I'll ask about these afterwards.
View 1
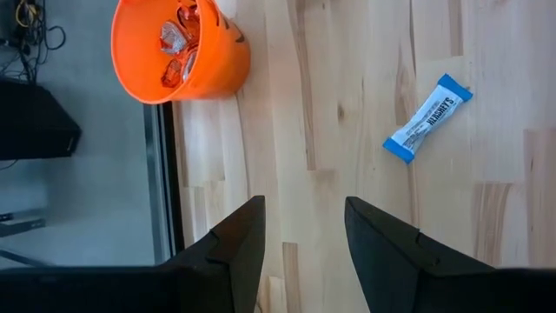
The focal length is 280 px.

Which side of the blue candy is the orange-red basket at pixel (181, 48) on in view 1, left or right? Left
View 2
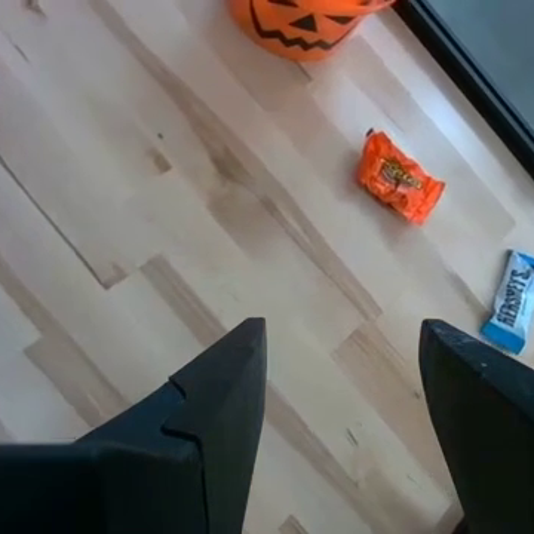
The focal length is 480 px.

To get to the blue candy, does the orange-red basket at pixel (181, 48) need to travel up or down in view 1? Down
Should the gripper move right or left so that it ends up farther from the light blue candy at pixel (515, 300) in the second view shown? Left
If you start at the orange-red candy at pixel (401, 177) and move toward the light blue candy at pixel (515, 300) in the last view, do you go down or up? Down
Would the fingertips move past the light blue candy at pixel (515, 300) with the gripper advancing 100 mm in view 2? No
